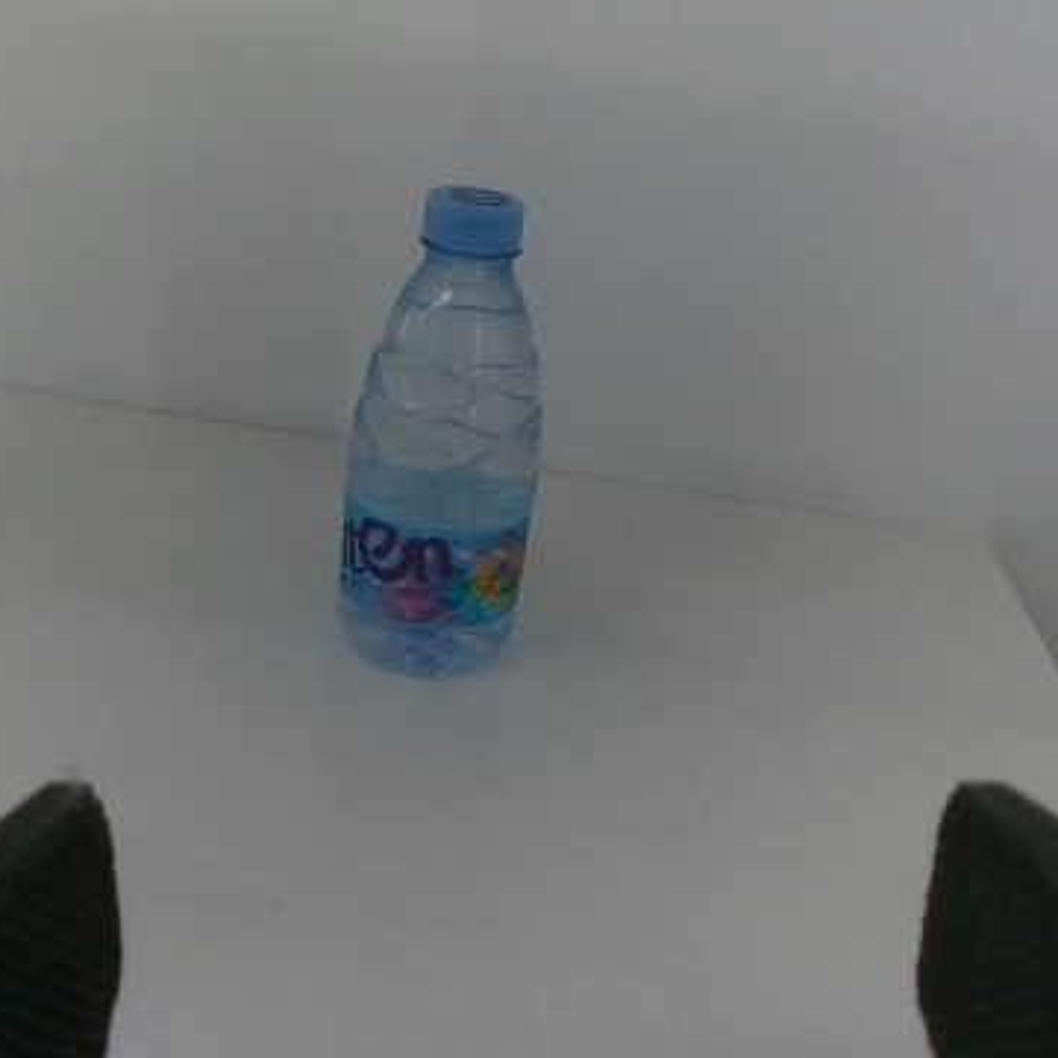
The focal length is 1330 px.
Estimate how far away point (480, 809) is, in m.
0.414
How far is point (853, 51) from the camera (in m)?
0.555
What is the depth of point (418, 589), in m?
0.448
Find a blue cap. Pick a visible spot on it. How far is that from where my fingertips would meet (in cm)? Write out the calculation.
Where the fingertips would meet: at (526, 882), depth ≈ 11.9 cm
Blue cap: at (474, 216), depth ≈ 39.9 cm
Forward = object depth - fingertip depth = 39.9 - 11.9 = 28.0 cm
Right of the fingertips ≈ 0.0 cm
Down from the fingertips ≈ -12.5 cm
Distance = sqrt(forward^2 + right^2 + down^2) = sqrt(28.0^2 + 0.0^2 + (-12.5)^2) = 30.7 cm
